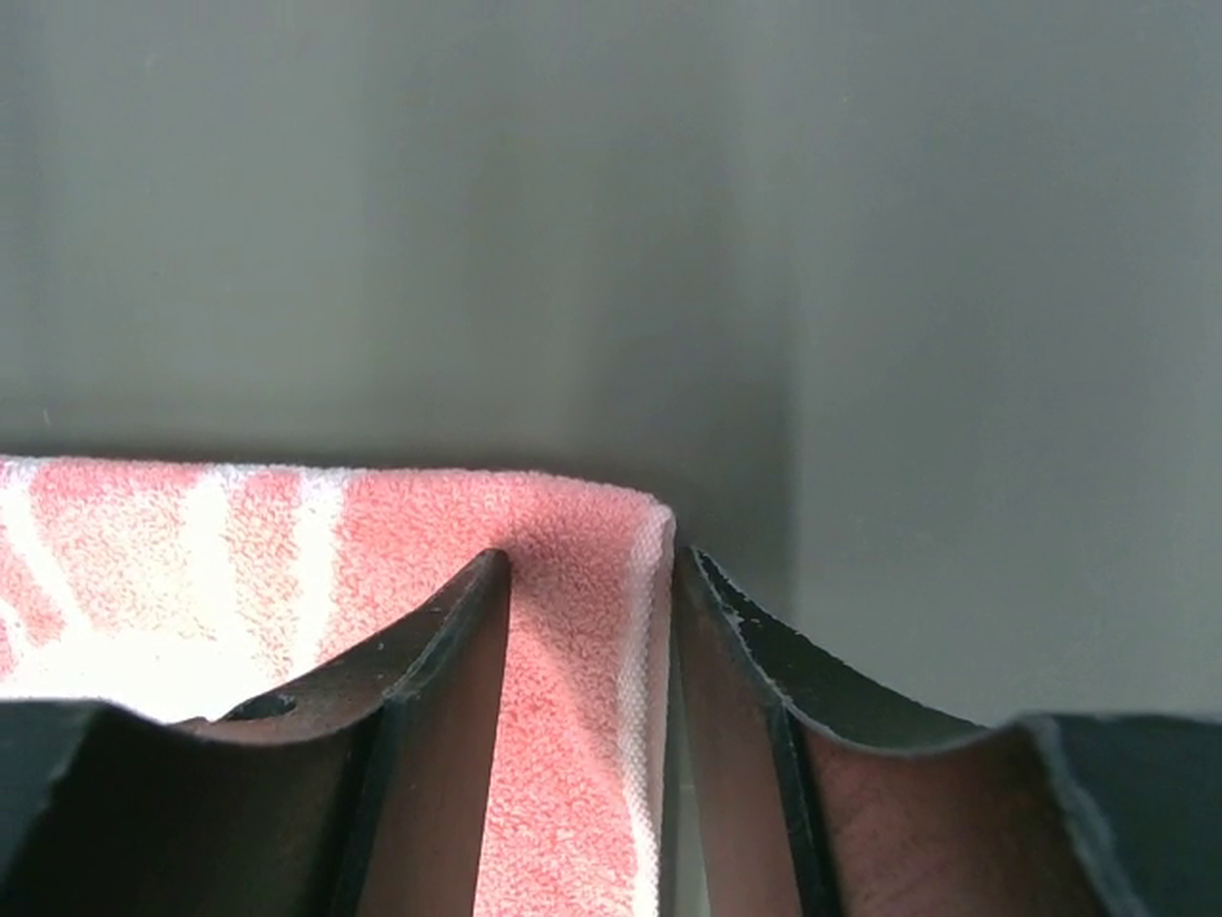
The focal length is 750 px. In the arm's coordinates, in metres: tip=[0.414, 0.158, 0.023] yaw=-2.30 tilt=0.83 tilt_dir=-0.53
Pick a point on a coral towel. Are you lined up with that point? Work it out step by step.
Coral towel: at (167, 591)
Spot straight below the gripper: (592, 566)
Gap right in the image: about -0.092 m
Gap up in the image: about -0.008 m
Image right, in the arm's axes = (cos(yaw), sin(yaw)) = (cos(-2.30), sin(-2.30)) = (-0.666, -0.746)
Image up, in the arm's axes = (-sin(yaw), cos(yaw)) = (0.746, -0.666)
Move = gap right * image right + gap up * image up = -0.092 * (-0.666, -0.746) + (-0.008) * (0.746, -0.666) = (0.055, 0.074) m
Goal = tip + move = (0.414, 0.158) + (0.055, 0.074) = (0.469, 0.232) m
Length of the move = sqrt(0.055^2 + 0.074^2) = 0.092 m
Lined up (within 0.02 m)? 0.092 >= 0.02, so no
